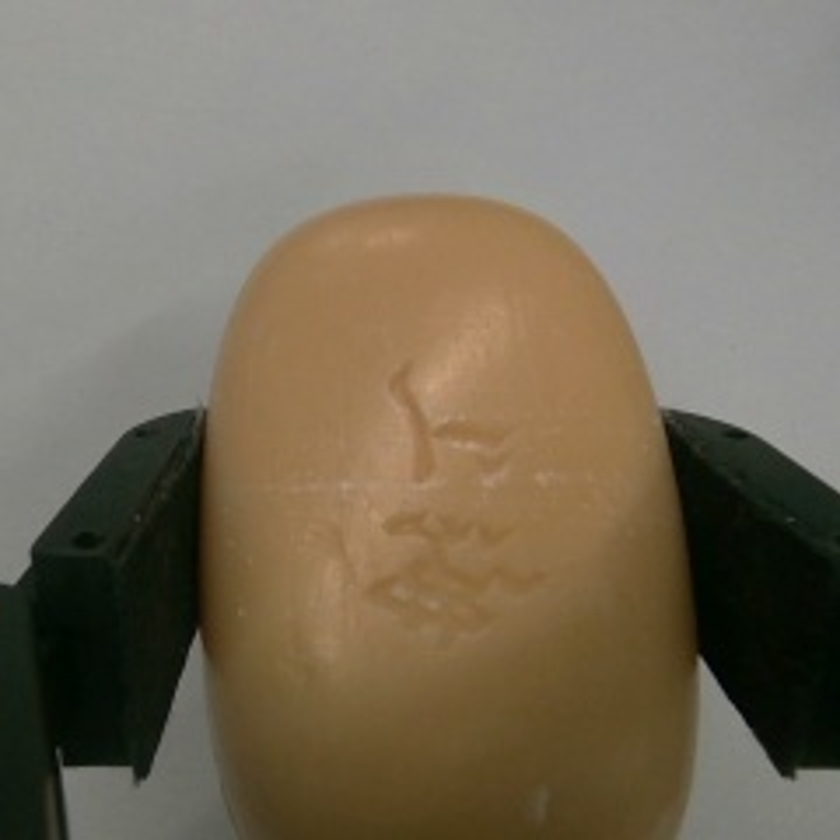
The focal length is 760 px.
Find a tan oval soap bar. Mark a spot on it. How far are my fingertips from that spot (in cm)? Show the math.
Where the fingertips would meet: at (415, 470), depth ≈ 11.4 cm
Tan oval soap bar: at (449, 624), depth ≈ 7.5 cm
Ahead = object depth - fingertip depth = 7.5 - 11.4 = -3.9 cm
Right of the fingertips ≈ 0.0 cm
Down from the fingertips ≈ 1.3 cm
Distance = sqrt(ahead^2 + right^2 + down^2) = sqrt((-3.9)^2 + 0.0^2 + 1.3^2) = 4.1 cm
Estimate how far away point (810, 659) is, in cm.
6.9
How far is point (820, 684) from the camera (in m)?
0.069
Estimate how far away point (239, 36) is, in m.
0.211
